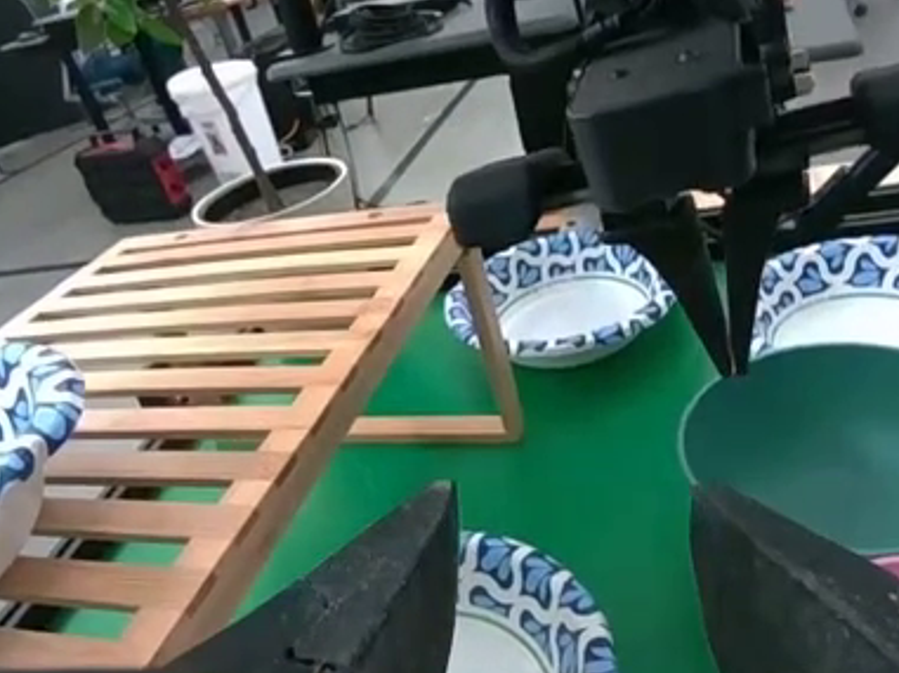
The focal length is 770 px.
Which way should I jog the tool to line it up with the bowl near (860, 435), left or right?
right
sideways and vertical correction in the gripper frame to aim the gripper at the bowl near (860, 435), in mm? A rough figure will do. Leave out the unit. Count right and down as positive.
(173, 107)
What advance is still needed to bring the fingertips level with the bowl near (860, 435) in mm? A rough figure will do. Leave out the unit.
268
